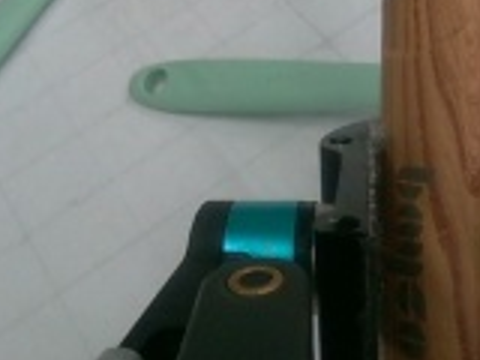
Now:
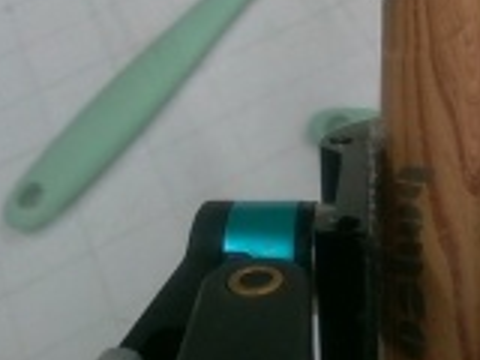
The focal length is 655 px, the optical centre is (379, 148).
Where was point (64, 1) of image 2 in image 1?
out of view
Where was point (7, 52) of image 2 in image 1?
out of view
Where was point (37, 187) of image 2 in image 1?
out of view
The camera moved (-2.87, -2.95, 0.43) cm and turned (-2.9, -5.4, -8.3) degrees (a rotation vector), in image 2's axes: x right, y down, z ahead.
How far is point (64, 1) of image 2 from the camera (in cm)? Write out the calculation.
Same point in image 1: out of view, so can't triangulate
Estimated depth ~ 21.5 cm
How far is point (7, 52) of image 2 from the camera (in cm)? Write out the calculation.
Same point in image 1: out of view, so can't triangulate
Estimated depth ~ 20.7 cm
